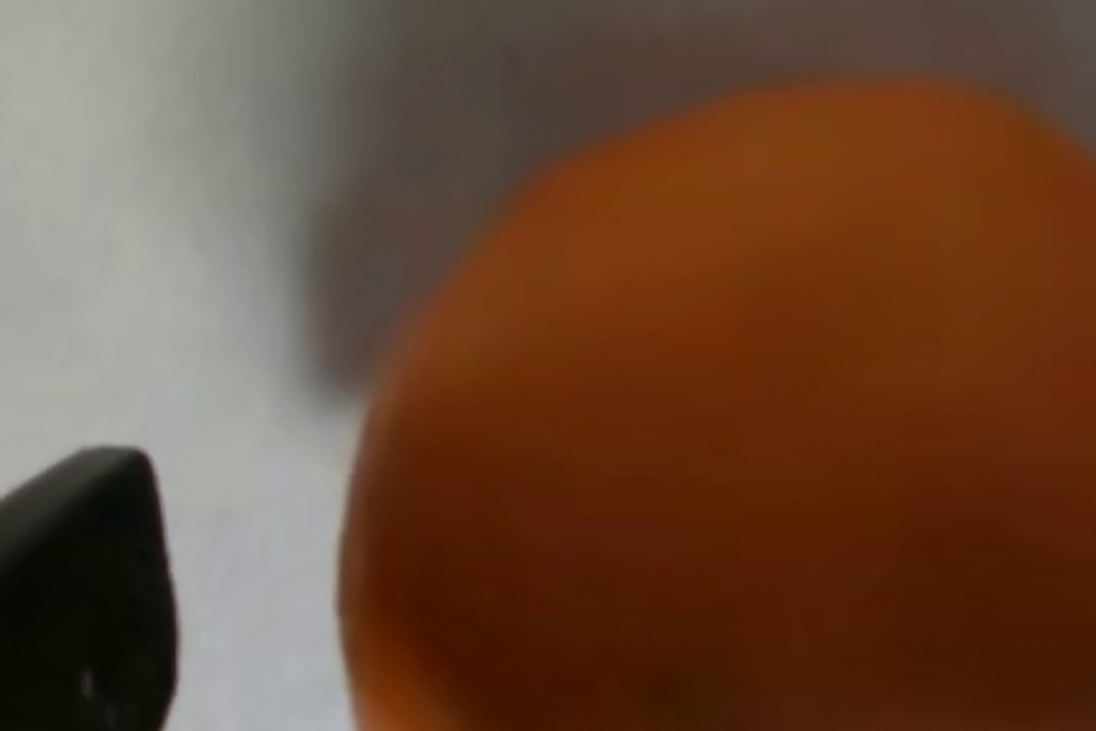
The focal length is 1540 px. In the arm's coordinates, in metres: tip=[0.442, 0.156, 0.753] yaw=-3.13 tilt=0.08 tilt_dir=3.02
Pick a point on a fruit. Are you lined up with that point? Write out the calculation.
Fruit: at (827, 439)
Where the gripper would land: (760, 352)
Gap right in the picture ≈ 0.000 m
Gap up in the picture ≈ 0.021 m, ignoring height (the point only appears below the landing spot because of the viewpoint)
Picture right, in the arm's axes = (cos(yaw), sin(yaw)) = (cos(-3.13), sin(-3.13)) = (-1.000, -0.012)
Picture up, in the arm's axes = (-sin(yaw), cos(yaw)) = (0.012, -1.000)
Move = gap right × picture right + gap up × picture up = 0.000 × (-1.000, -0.012) + 0.021 × (0.012, -1.000) = (0.000, -0.021) m
Goal = tip + move = (0.442, 0.156) + (0.000, -0.021) = (0.442, 0.135) m
Length of the move = √(0.000² + (-0.021)²) = 0.021 m
Lined up (within 0.02 m)? 0.021 ≥ 0.02, so no
